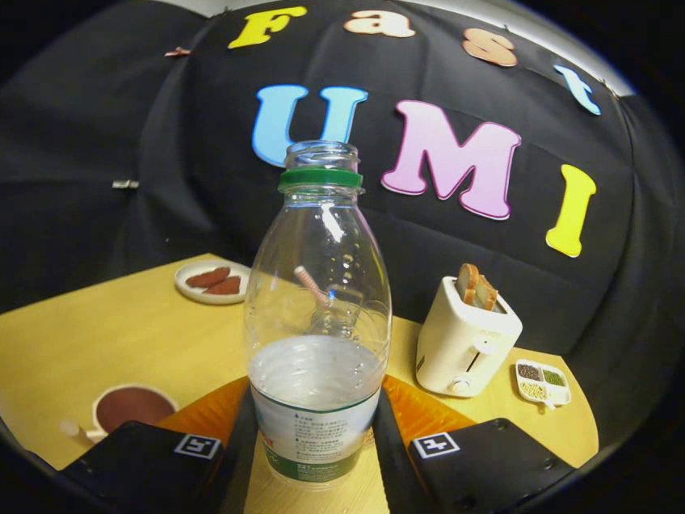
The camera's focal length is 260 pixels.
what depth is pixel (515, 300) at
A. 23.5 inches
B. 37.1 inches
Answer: A. 23.5 inches
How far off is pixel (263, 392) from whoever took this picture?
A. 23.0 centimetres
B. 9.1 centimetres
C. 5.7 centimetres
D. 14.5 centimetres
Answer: B. 9.1 centimetres
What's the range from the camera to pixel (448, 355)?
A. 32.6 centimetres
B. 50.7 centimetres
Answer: A. 32.6 centimetres
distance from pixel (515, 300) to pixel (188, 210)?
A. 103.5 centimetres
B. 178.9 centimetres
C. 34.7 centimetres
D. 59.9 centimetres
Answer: A. 103.5 centimetres
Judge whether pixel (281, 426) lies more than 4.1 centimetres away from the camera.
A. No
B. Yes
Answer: B. Yes
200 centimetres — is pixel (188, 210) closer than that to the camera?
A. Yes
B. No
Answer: A. Yes
